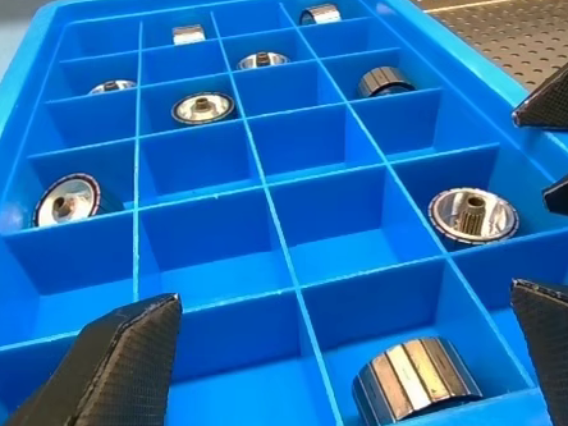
(1) Tell me which of the surface at (213,369) and the surface at (467,28) is more distant from the lens.
Solution: the surface at (467,28)
(2) Given the surface at (458,109) and the surface at (183,92), return the one farther from the camera.
Solution: the surface at (183,92)
(3) how far behind the surface at (324,371), depth-wise, is the surface at (55,287)?
Solution: roughly 7.1 cm
